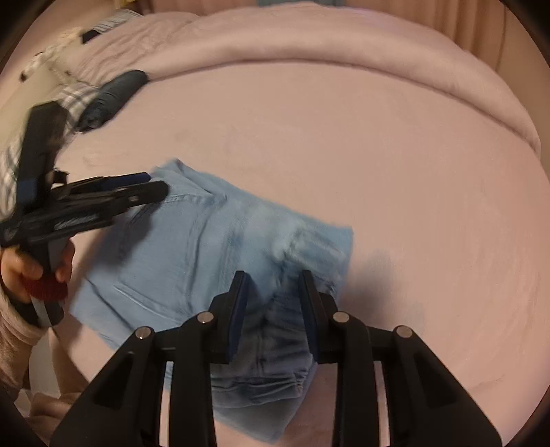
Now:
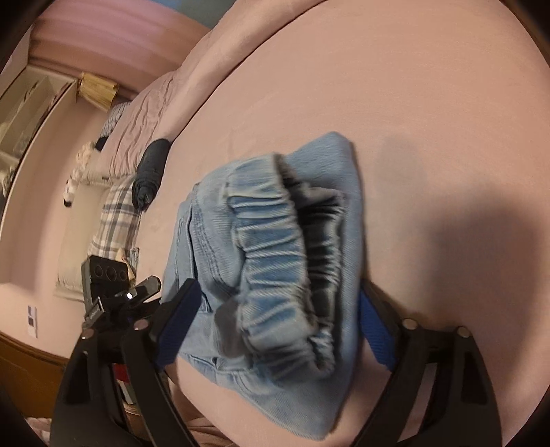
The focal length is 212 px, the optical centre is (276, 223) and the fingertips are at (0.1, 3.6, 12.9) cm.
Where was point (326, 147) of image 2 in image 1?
[343, 238]
